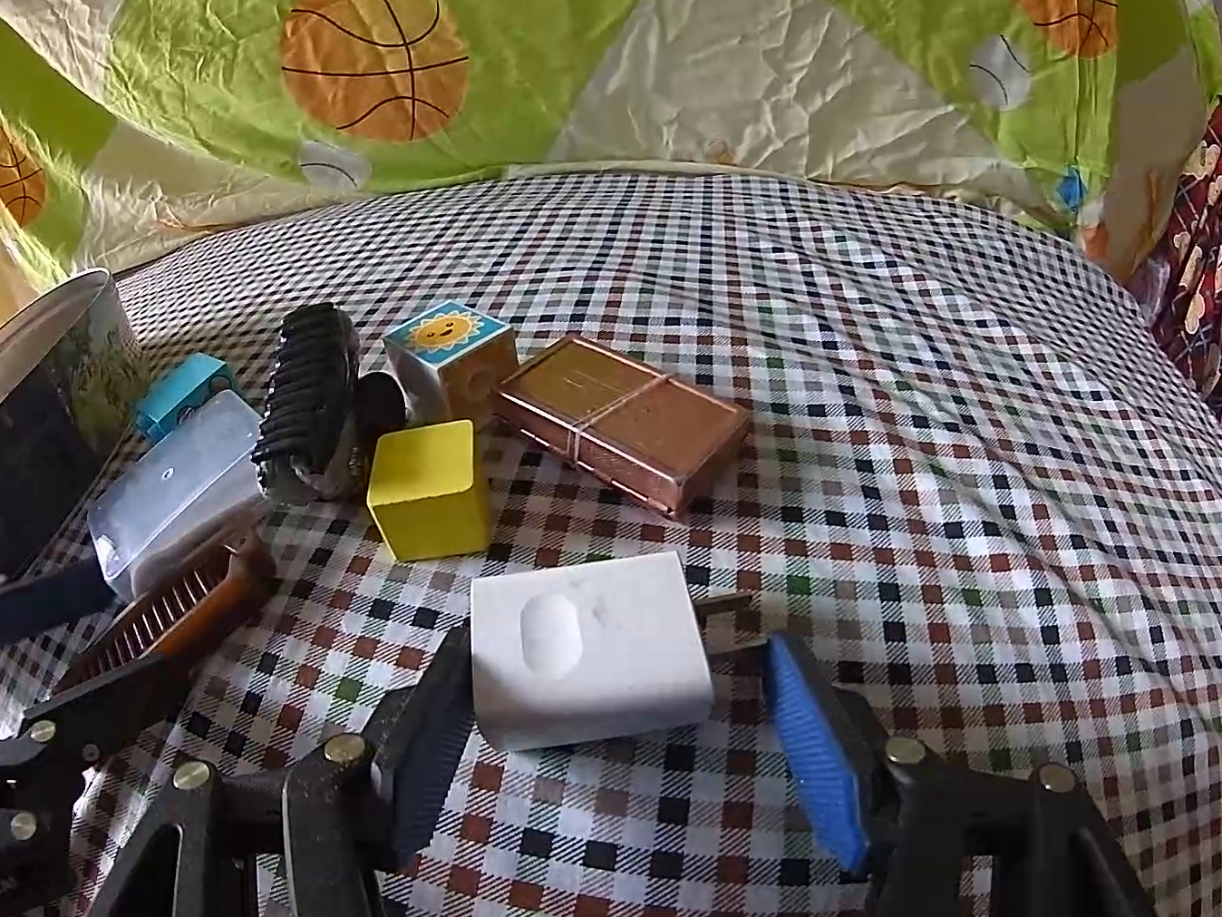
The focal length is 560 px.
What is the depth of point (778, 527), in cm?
15.6
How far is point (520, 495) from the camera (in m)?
0.165
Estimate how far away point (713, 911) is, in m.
0.088
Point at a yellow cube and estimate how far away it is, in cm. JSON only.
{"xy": [430, 491], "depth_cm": 13.5}
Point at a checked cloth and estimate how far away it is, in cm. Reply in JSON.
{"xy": [933, 377], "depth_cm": 20.6}
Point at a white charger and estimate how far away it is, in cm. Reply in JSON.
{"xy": [588, 649], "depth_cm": 10.6}
